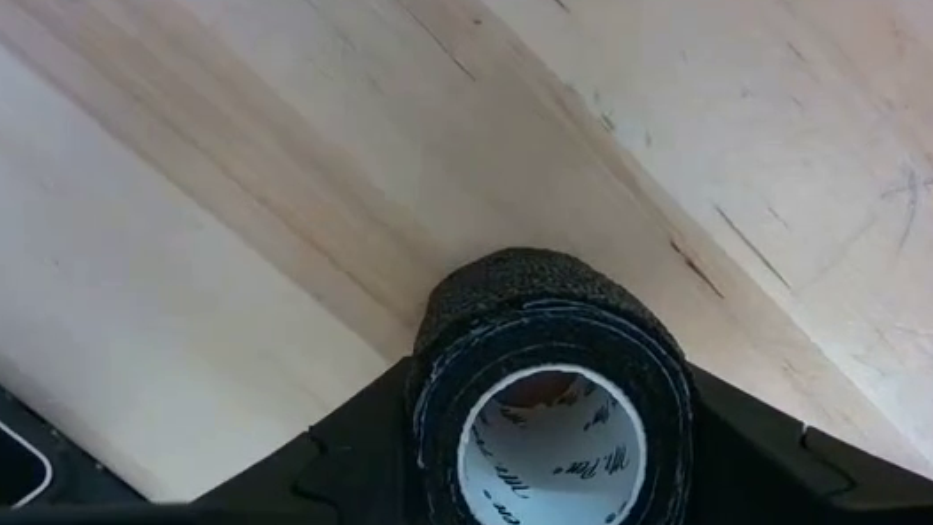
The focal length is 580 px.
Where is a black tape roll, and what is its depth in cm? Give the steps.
Pixel: (527, 311)
Edges: (410, 428), (689, 428)
Span in pixels = 689 − 410 = 279 px
True span ≈ 4.1 cm
Depth = focal length × true span / span in pixels = 580 × 4.1 / 279 = 8.5 cm
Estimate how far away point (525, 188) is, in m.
0.129
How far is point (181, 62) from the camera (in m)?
0.123
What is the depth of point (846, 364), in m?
0.138
